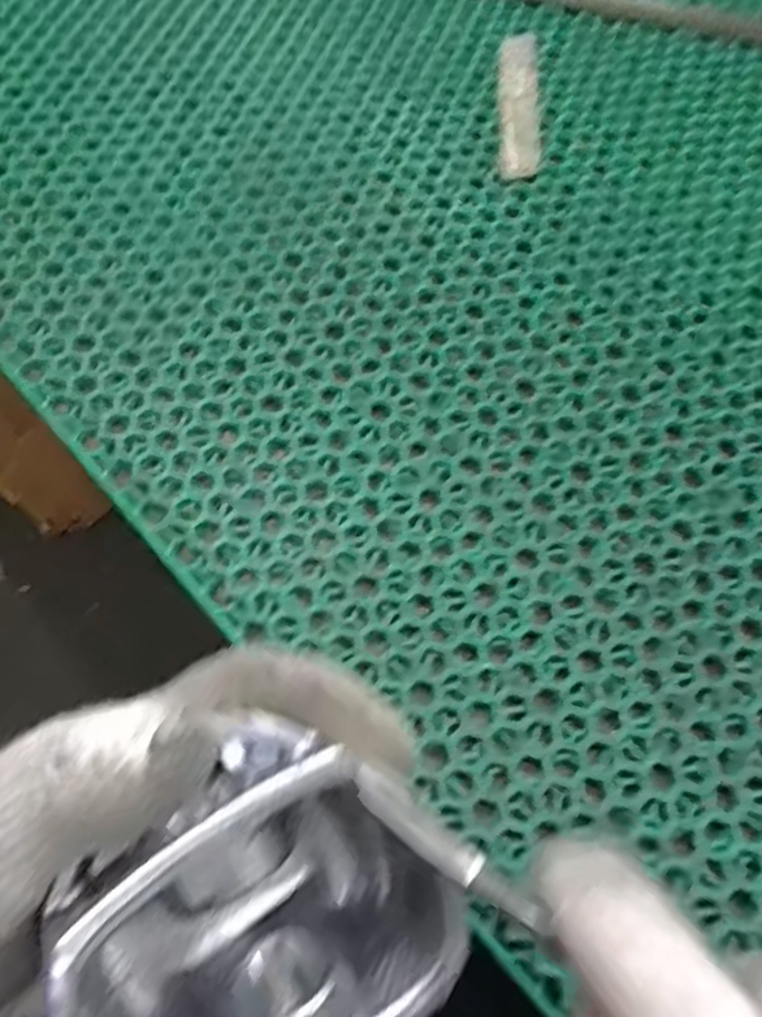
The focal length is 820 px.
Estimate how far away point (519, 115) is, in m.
0.399
